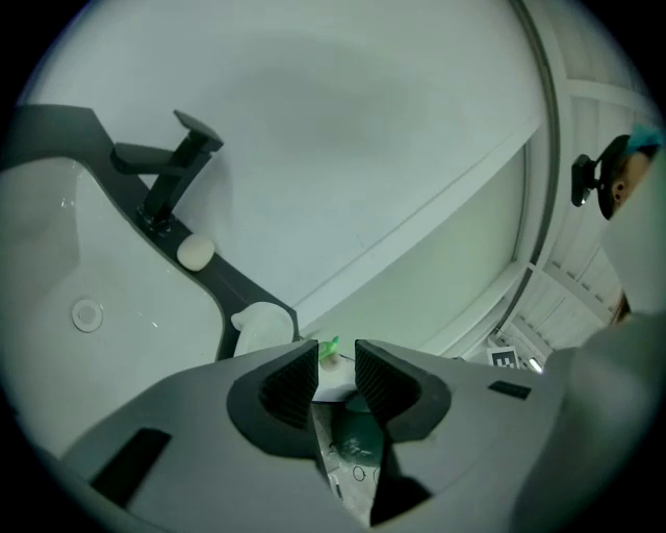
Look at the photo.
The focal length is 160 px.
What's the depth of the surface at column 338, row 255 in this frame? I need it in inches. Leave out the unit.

15.2

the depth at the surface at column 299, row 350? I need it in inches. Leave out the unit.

3.6

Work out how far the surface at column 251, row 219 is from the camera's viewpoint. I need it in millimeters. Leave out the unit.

285

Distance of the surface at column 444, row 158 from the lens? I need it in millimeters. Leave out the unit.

319

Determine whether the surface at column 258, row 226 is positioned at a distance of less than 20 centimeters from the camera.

No

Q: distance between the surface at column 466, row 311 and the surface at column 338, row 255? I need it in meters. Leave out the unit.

1.834

